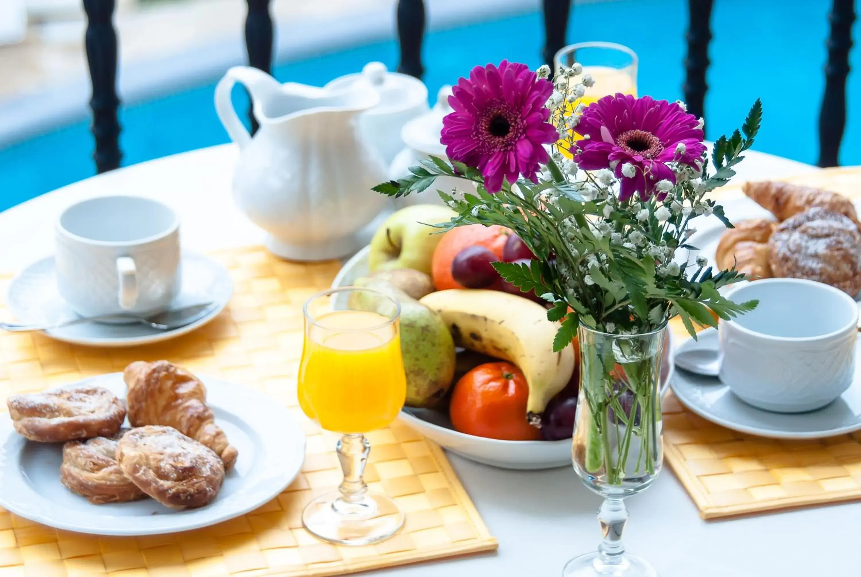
> For this image, determine the depth of the fruit bowl @ (479, 443). Roughly is fine. Write numbers in words.
One hundred four centimetres
> Depth reading at the bouquet of flowers? Roughly is fine. Write numbers in words.
Eighty-six centimetres
> I'm wondering how far the bouquet of flowers @ (595, 226) is from the fruit bowl @ (479, 443). Roughly is fine. Write numbers in words.
Twenty-three centimetres
> please estimate depth for the white ceramic pitcher
Roughly is fine. Write numbers in words.
One hundred thirty-one centimetres
